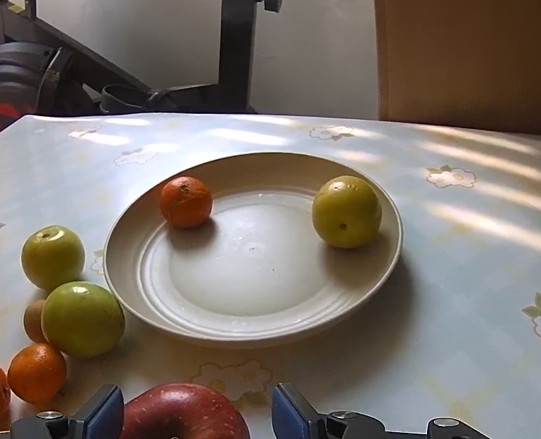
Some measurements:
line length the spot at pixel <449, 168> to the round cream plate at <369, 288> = 192 millimeters.
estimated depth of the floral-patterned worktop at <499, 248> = 303 millimeters.
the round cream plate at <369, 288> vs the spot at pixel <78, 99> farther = The spot at pixel <78, 99>.
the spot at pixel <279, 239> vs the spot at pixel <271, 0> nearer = The spot at pixel <279, 239>.
